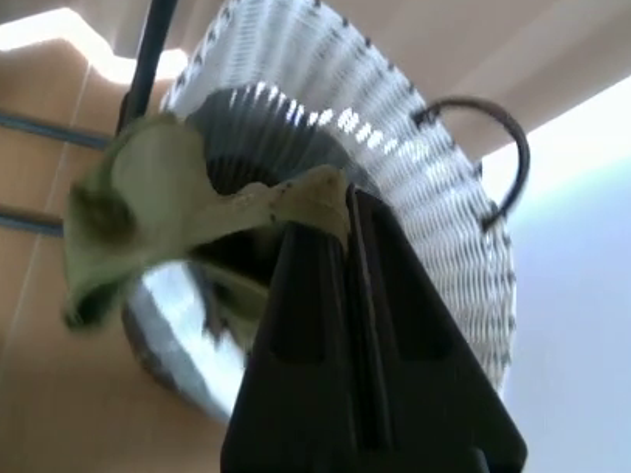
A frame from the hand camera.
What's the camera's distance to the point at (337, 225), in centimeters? Estimated at 10.5 centimeters.
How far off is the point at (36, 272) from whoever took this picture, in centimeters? Approximately 66.8 centimeters.
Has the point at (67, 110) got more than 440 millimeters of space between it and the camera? Yes.
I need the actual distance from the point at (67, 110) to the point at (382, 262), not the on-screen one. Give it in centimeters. Close to 75.7 centimeters.
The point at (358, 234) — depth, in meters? Somewhere near 0.103 meters.
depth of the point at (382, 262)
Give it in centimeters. It's roughly 10.1 centimeters from the lens.
